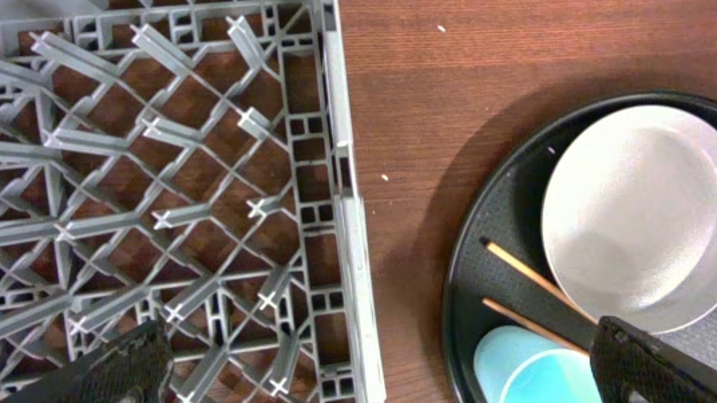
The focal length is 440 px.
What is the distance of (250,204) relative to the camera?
1.087 feet

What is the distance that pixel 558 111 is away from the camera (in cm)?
35.5

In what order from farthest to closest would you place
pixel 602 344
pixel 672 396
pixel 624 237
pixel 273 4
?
pixel 624 237
pixel 273 4
pixel 602 344
pixel 672 396

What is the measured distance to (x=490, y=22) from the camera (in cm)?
35.1

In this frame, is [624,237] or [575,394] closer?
[575,394]

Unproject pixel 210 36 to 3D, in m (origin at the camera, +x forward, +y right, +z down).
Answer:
(0.334, -0.112, -0.125)

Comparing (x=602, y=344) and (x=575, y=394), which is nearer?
(x=602, y=344)

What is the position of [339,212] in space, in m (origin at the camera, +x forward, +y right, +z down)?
(0.265, -0.011, 0.006)

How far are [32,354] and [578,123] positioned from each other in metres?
0.448

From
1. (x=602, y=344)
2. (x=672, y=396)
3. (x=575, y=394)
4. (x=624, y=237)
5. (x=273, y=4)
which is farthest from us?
(x=624, y=237)

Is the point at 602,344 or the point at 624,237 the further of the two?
the point at 624,237

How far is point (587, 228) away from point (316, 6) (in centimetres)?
27.7

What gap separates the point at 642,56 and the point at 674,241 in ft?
0.533

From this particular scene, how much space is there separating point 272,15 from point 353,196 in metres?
0.175

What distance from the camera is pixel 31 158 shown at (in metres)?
0.314

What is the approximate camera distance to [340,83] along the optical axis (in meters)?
0.247

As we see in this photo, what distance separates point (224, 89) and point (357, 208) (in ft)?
0.535

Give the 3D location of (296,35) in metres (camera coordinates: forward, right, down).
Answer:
(0.330, -0.047, -0.126)

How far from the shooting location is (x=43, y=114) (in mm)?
327

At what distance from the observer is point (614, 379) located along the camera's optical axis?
0.085 m

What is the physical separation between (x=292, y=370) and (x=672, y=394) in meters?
0.280

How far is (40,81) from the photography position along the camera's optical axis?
0.325m

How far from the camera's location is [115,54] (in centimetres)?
32.3
